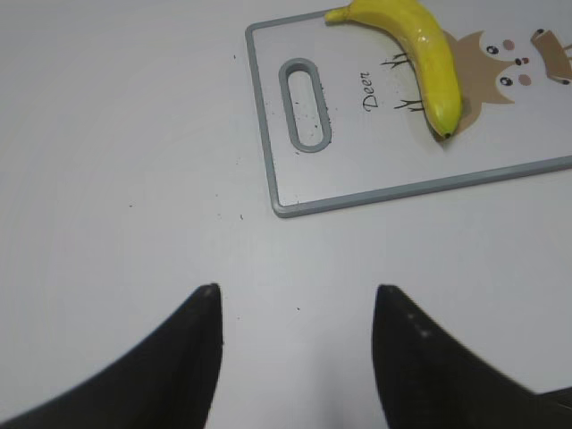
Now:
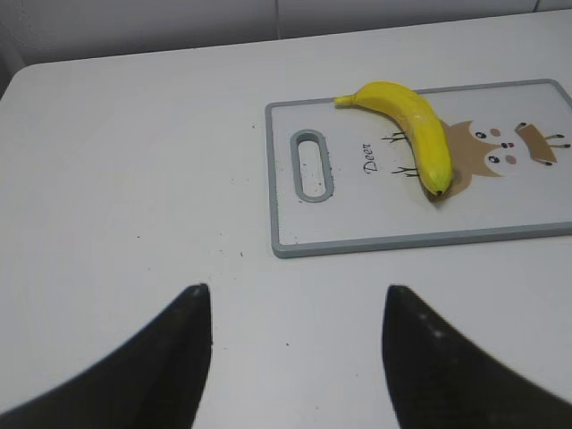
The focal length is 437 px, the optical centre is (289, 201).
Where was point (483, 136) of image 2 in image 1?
[495, 51]
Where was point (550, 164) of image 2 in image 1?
[567, 82]
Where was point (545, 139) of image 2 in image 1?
[564, 50]
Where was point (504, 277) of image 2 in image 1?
[512, 222]
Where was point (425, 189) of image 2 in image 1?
[431, 128]
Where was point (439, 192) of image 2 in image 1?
[447, 135]
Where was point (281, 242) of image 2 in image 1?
[282, 203]
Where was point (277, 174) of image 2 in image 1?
[268, 120]
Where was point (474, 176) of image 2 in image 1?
[484, 105]
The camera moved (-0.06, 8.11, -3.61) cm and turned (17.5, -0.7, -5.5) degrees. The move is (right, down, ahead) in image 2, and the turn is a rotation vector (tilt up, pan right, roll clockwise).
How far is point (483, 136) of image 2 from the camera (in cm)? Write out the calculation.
Same point in image 1: (495, 51)
Lens distortion: small
With the camera's turn undone = (495, 51) rotated by (-17.5, 0.7, 5.5) degrees = (498, 209)
Shift in y = 209 - 136 = 73 px
Pixels from centre = 209 - 201 = 8 px
Depth = (focal length × move down - pixels from centre × move ahead) / shift = (437 × 8.11 - 8 × (-3.61)) / 73 = (3544.07 - (-28.88)) / 73 = 3572.95 / 73 = 48.9 cm
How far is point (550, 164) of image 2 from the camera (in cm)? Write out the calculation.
Same point in image 1: (567, 82)
Lens distortion: small
With the camera's turn undone = (567, 82) rotated by (-17.5, 0.7, 5.5) degrees = (571, 244)
Shift in y = 244 - 164 = 80 px
Pixels from centre = 244 - 201 = 43 px
Depth = (focal length × move down - pixels from centre × move ahead) / shift = (437 × 8.11 - 43 × (-3.61)) / 80 = (3544.07 - (-155.23)) / 80 = 3699.3 / 80 = 46.2 cm
